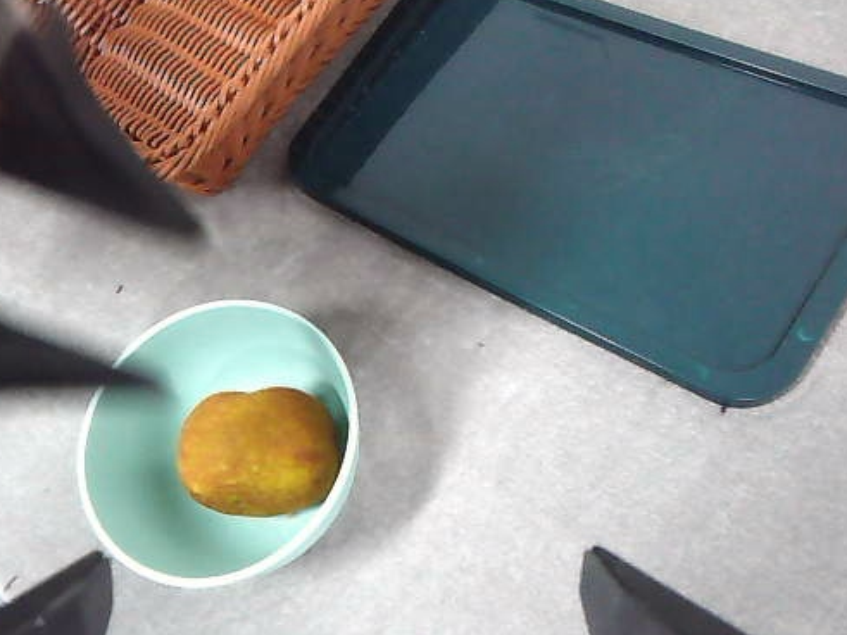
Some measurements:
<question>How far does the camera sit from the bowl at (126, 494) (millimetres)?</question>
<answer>Around 319 millimeters</answer>
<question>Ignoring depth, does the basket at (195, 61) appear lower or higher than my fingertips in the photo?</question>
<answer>Higher</answer>
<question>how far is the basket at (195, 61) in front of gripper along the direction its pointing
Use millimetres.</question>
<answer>Around 386 millimeters</answer>
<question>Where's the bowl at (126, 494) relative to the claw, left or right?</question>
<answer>Left</answer>
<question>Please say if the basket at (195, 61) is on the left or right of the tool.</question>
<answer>Left</answer>
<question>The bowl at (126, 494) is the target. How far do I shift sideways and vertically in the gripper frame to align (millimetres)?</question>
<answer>91 millimeters left / 84 millimeters down</answer>
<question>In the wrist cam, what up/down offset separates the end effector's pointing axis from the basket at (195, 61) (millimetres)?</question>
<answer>85 millimeters up</answer>
